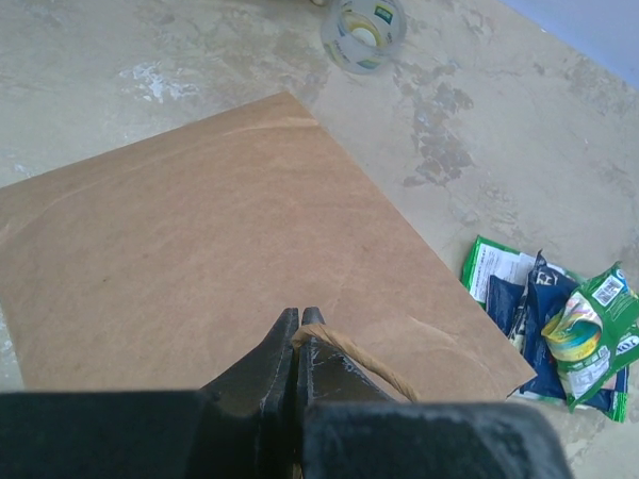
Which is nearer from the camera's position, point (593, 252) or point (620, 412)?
point (620, 412)

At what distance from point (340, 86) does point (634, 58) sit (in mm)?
514

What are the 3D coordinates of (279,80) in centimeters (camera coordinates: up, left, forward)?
(18.5, 4.6, 48.5)

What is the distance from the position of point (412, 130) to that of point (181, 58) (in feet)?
0.948

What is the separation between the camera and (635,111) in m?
0.690

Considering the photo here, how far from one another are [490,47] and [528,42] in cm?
7.9

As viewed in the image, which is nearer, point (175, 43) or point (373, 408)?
point (373, 408)

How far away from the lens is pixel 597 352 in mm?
469

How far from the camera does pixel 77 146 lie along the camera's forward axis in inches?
15.96

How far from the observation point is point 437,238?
20.82 inches

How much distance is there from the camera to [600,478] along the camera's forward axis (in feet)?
1.874

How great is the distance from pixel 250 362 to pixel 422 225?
0.457 metres

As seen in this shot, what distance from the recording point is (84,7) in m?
0.425

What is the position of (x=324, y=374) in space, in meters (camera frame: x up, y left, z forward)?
(-0.028, -0.001, 0.086)

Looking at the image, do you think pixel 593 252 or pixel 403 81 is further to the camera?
pixel 593 252

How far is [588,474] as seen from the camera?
56.6cm

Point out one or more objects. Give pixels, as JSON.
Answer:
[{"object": "twisted paper handle", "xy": [354, 357]}]

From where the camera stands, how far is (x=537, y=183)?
1.959 ft
